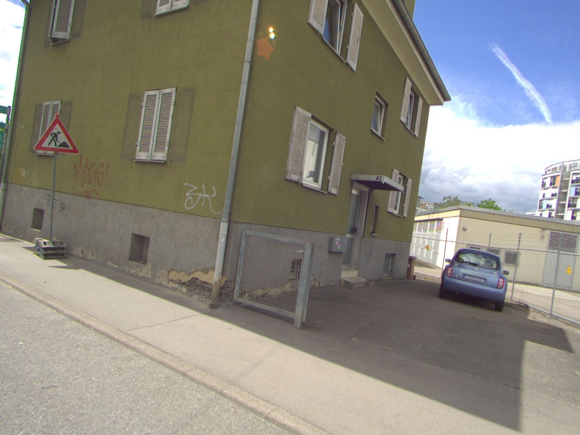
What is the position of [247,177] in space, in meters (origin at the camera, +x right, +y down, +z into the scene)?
(-0.65, -0.61, 5.69)

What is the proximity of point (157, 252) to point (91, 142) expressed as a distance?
11.2ft

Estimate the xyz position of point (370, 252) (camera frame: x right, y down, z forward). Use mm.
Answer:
(2315, 958, 10146)

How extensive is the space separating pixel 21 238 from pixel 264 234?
7710 millimetres

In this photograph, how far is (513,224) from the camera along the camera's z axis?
2165 centimetres

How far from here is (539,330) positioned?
296 inches

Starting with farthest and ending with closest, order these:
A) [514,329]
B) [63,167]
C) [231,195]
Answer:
1. [63,167]
2. [514,329]
3. [231,195]

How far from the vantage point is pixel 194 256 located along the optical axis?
610cm

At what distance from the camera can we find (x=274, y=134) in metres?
6.09

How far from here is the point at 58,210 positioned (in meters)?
8.93

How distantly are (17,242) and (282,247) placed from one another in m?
7.48

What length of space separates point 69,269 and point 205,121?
3997 millimetres

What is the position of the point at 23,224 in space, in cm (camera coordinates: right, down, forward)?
(-711, 18, 1001)

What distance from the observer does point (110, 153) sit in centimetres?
781

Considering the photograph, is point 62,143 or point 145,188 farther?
point 62,143

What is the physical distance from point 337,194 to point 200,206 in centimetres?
330

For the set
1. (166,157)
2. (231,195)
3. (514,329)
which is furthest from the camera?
(514,329)

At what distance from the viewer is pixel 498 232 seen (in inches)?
855

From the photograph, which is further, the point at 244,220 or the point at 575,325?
the point at 575,325

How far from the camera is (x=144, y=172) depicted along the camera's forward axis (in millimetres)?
7076

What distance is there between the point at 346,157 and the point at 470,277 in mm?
4674

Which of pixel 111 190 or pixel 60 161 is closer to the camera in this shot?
pixel 111 190

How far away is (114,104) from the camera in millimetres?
7908
